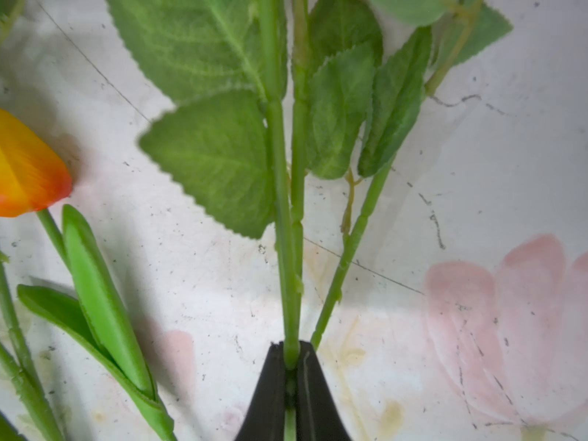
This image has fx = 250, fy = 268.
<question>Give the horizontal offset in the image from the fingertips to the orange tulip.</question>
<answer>4.6 inches to the left.</answer>
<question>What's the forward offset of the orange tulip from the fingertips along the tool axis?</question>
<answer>1.5 inches.</answer>
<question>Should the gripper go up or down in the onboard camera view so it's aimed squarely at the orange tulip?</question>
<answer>Up.</answer>
